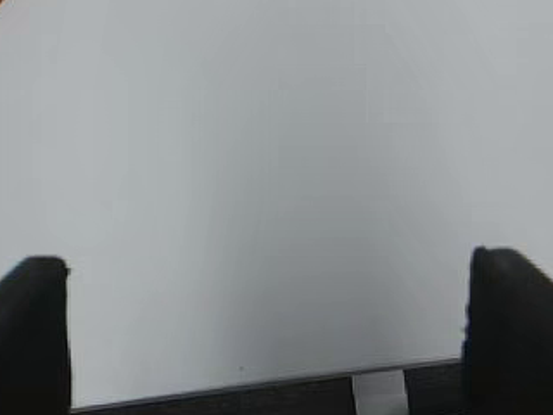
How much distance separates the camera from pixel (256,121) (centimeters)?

34.6cm

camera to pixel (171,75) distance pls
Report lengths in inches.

13.8in

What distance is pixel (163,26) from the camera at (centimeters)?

35.7cm

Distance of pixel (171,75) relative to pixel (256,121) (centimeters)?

4.1cm

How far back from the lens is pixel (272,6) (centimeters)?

36.0cm

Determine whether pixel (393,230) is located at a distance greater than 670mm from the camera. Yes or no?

no

